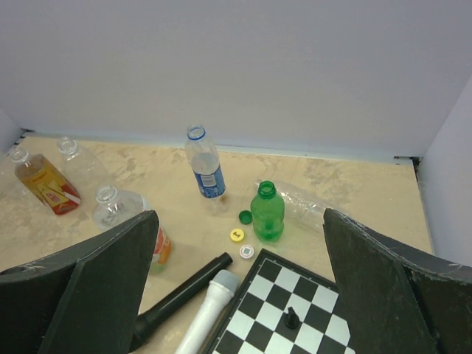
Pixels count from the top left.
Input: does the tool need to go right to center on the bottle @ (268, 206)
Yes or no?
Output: Yes.
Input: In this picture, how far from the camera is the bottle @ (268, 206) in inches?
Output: 19.7 inches.
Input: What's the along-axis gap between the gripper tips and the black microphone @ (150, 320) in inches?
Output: 1.8 inches.
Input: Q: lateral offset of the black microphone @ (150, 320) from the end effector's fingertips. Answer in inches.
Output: 6.0 inches to the left.
